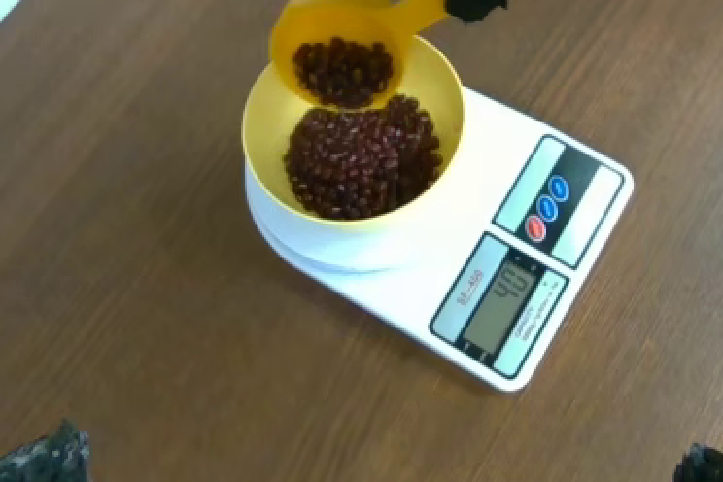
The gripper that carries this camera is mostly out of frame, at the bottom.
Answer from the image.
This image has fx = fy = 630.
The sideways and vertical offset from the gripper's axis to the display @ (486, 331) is 5.4 centimetres to the right and 12.2 centimetres down.
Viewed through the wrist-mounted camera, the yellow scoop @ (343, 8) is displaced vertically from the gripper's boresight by 4.7 centimetres up.
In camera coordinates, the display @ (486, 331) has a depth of 35.3 centimetres.
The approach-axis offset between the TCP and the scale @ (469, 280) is 24.6 centimetres.
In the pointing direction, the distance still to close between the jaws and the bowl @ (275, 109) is 28.5 centimetres.
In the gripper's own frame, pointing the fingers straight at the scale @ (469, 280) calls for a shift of 4.5 centimetres to the right and 10.0 centimetres down.
